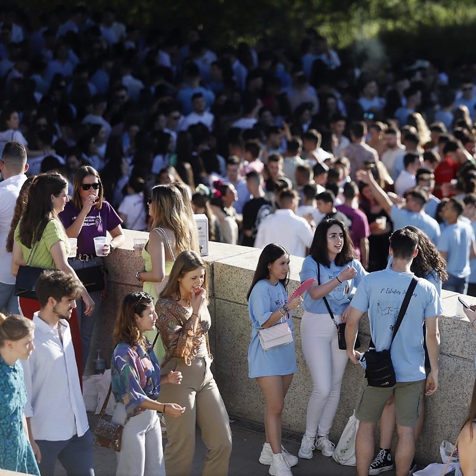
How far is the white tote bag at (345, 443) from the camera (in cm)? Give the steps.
Edges: (353, 413), (348, 466)
Physical span: about 37.0 cm
Apparent span = sqrt((353 - 348)^2 + (466 - 413)^2) = 53 px
Focal length: about 1810 px
Depth = focal length * physical span / apparent span = 1810 * 37.0 / 53 = 1263.6 cm
